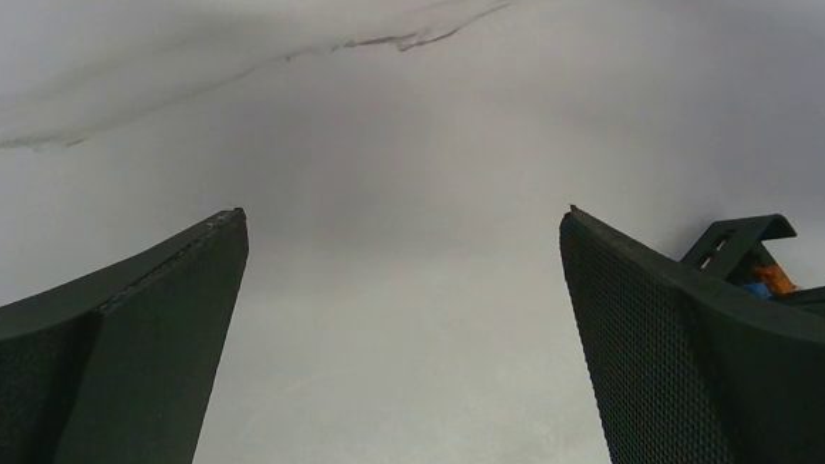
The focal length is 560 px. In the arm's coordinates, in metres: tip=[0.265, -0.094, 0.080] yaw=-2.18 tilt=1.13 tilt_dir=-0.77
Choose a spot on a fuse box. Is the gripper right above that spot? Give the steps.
Fuse box: at (744, 241)
Spot straight below the gripper: (328, 236)
Error right in the image: about 0.179 m
Error up in the image: about 0.000 m
Image right, in the arm's axes = (cos(yaw), sin(yaw)) = (cos(-2.18), sin(-2.18)) = (-0.572, -0.820)
Image up, in the arm's axes = (-sin(yaw), cos(yaw)) = (0.820, -0.572)
Move = error right * image right + error up * image up = 0.179 * (-0.572, -0.820) + 0.000 * (0.820, -0.572) = (-0.102, -0.147) m
Target = tip + move = (0.265, -0.094) + (-0.102, -0.147) = (0.163, -0.241) m
Length of the move = sqrt((-0.102)^2 + (-0.147)^2) = 0.179 m
Lined up (within 0.02 m)? 0.179 >= 0.02, so no
